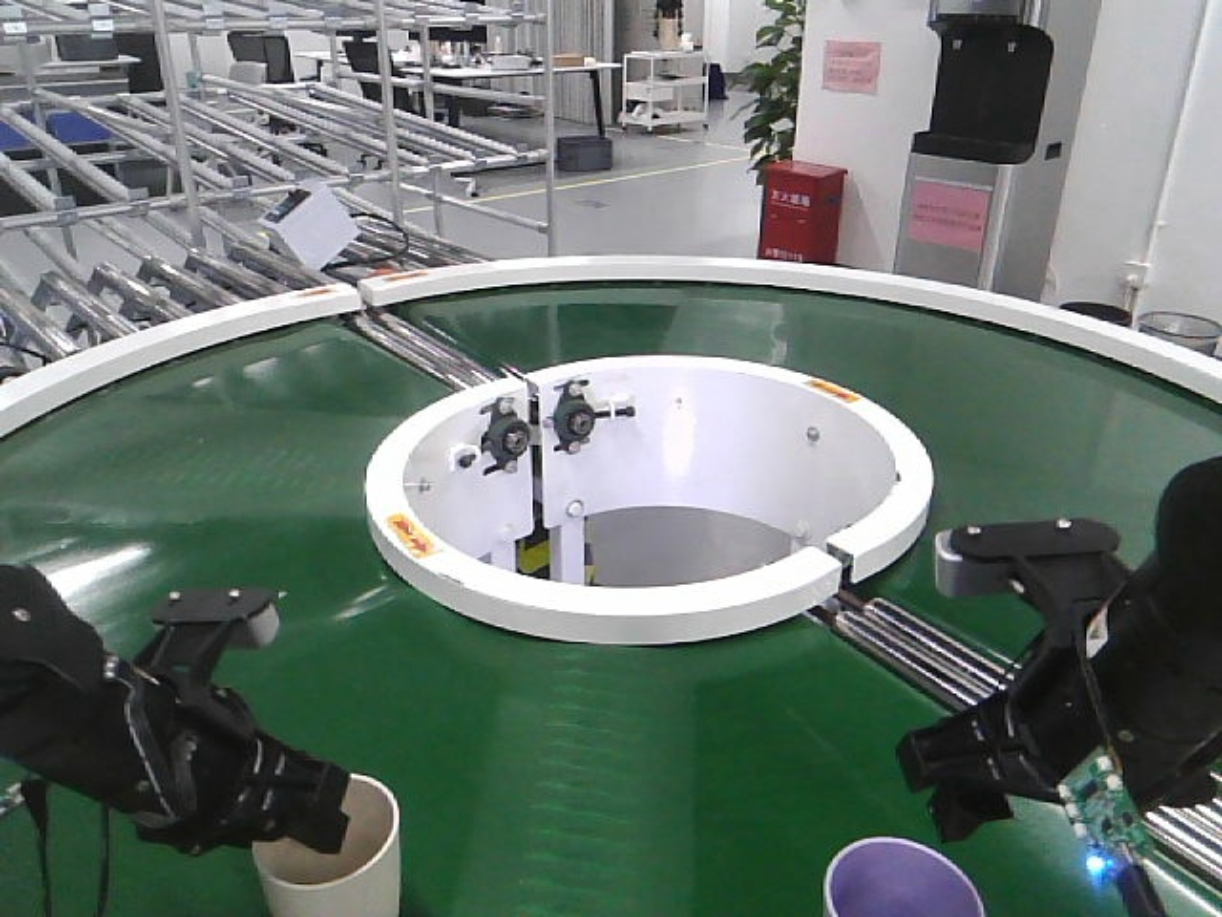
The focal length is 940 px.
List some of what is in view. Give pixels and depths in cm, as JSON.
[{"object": "white inner conveyor ring", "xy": [619, 499], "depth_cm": 140.5}, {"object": "metal roller rack", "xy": [184, 163], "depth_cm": 227.3}, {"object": "white outer conveyor rim", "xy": [29, 390], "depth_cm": 123.6}, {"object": "black water dispenser", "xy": [959, 201], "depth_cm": 332.0}, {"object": "white control box", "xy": [312, 228], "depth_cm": 203.4}]
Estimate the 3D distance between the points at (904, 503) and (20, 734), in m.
0.805
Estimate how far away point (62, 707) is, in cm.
39.0
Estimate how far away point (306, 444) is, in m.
1.189
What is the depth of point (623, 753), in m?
0.715
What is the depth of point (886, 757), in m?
0.714
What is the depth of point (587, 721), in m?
0.741
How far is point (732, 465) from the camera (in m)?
1.361
